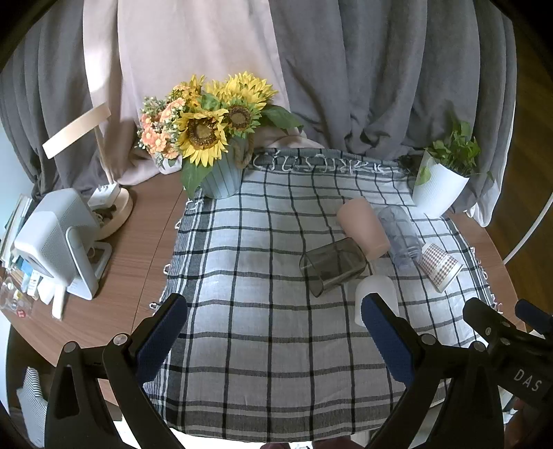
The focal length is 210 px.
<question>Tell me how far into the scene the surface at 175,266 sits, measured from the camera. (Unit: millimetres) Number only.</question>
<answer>353</answer>
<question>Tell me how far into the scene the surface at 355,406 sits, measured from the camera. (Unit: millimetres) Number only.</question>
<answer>205</answer>
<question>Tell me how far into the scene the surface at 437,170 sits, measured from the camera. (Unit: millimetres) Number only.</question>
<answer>365</answer>
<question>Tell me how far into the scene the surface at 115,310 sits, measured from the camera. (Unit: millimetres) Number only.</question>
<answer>290</answer>
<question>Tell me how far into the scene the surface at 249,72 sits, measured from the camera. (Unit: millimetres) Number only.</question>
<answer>365</answer>
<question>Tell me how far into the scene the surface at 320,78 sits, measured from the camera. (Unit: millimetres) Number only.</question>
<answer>372</answer>
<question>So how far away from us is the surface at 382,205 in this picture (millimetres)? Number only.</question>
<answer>470</answer>
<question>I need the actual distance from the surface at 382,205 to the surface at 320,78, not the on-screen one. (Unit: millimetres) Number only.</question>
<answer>334</answer>
